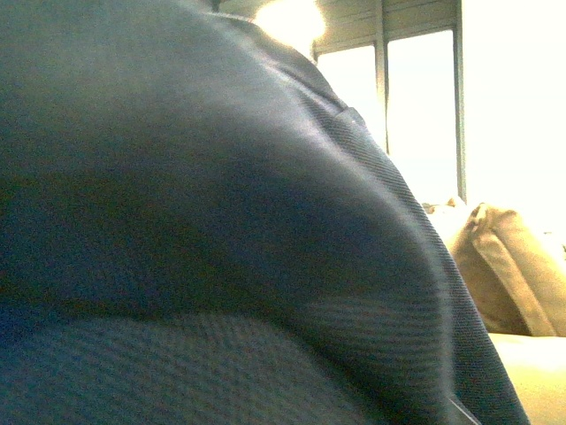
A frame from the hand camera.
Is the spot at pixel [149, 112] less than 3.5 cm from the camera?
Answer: No.
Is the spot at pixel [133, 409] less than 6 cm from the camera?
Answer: Yes.
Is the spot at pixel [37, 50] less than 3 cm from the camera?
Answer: No.
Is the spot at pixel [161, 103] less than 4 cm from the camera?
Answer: No.
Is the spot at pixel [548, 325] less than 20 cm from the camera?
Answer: No.
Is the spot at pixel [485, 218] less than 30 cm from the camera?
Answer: No.
